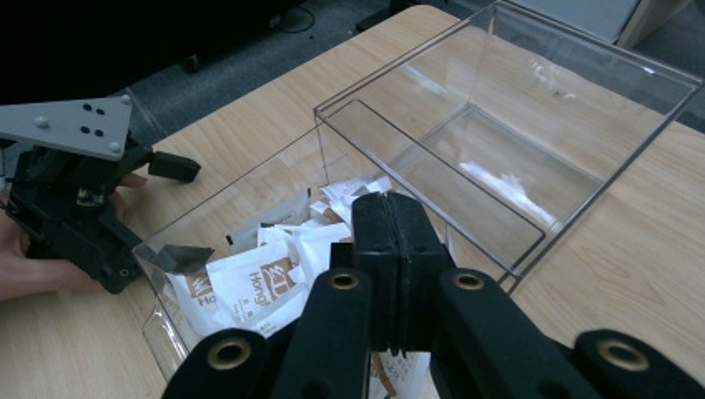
**Which is closer: the spot at column 245, row 238, the spot at column 504, row 208?**
the spot at column 504, row 208

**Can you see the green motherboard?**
no

**Work out how far the spot at column 140, row 183 is from the camera's viewpoint.**
328 mm

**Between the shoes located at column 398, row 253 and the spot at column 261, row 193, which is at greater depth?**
not in this picture

**From the spot at column 258, row 83, how far is the packets located at column 255, row 283?**
1209 mm

